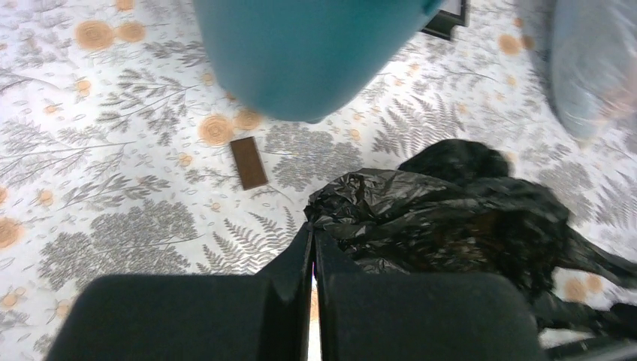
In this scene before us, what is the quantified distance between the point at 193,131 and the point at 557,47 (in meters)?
0.561

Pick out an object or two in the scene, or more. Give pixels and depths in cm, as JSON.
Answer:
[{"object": "small brown block", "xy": [247, 161], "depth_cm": 38.4}]

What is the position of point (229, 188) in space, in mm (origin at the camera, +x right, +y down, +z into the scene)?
(-109, 5, 387)

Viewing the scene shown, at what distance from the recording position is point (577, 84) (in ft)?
1.585

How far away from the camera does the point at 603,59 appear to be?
1.451 ft

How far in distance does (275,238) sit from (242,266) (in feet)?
0.164

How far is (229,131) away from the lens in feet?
1.311

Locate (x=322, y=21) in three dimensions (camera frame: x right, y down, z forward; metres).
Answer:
(0.002, -0.100, 0.198)

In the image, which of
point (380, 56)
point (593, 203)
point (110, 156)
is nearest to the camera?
point (380, 56)

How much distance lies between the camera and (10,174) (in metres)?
0.336

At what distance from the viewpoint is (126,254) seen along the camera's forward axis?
13.68 inches

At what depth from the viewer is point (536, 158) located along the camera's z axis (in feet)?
1.664

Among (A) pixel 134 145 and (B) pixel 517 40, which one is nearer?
(A) pixel 134 145

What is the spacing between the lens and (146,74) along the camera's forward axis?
388 mm

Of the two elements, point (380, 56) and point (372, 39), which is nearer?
point (372, 39)

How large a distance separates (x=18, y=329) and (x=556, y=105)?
30.20 inches

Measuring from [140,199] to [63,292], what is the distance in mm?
116

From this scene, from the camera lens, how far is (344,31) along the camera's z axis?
20.8 centimetres
